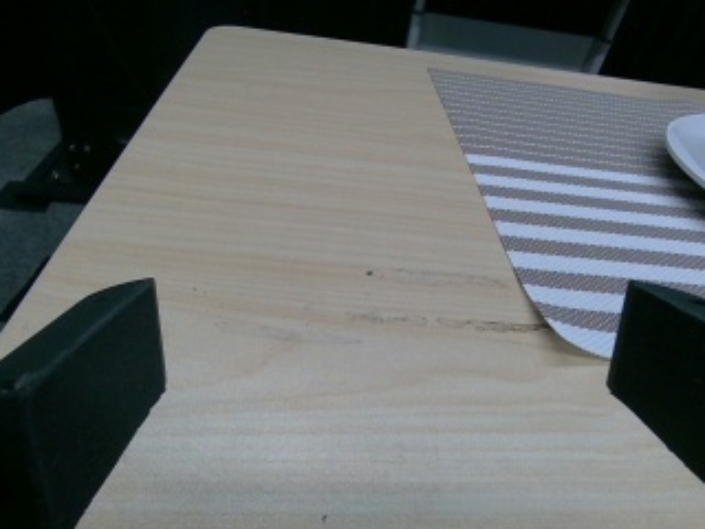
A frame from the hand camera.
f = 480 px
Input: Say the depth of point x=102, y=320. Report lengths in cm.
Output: It's 6.8 cm away.
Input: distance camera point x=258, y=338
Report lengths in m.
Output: Depth: 0.159 m.
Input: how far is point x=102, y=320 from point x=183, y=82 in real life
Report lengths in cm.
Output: Straight line: 28.1 cm.
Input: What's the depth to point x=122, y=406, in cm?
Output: Maybe 7.3 cm.
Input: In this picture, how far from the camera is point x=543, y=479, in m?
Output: Around 0.135 m.
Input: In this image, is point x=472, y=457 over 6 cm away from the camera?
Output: Yes
